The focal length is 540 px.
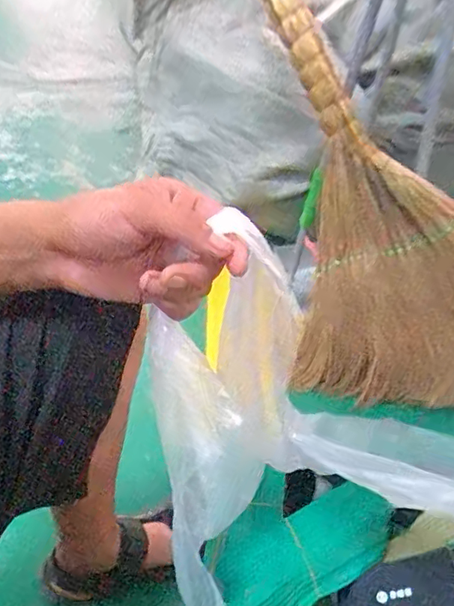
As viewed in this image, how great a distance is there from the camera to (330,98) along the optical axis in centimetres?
77.5

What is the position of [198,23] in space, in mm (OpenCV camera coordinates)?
(-70, -598, 1389)

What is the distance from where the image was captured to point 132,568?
616 mm

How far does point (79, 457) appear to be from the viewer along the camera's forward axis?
17.21 inches

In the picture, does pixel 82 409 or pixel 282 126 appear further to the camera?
pixel 282 126

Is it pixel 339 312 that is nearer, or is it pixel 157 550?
pixel 157 550

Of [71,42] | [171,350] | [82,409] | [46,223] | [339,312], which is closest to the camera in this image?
[46,223]

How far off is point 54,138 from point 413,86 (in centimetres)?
105.8

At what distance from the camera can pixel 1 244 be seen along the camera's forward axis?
33.6cm

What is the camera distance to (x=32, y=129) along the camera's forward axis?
173.6 cm

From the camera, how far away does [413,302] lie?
0.831 metres

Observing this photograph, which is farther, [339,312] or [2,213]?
[339,312]

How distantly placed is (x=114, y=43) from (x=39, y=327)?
1980 millimetres

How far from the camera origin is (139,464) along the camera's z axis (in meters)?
0.684

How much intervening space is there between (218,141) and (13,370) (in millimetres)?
848

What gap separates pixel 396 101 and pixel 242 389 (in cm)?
72.5

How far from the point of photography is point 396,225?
0.817 m

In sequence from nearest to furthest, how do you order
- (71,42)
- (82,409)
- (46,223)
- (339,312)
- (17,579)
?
(46,223) < (82,409) < (17,579) < (339,312) < (71,42)

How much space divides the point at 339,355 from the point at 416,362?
11.9 centimetres

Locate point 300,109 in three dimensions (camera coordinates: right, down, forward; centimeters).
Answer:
(11.4, -29.2, 96.9)

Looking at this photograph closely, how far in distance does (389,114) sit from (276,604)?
2.863ft

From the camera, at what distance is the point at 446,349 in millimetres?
828

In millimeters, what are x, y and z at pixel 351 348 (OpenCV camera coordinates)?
(199, 84, 881)
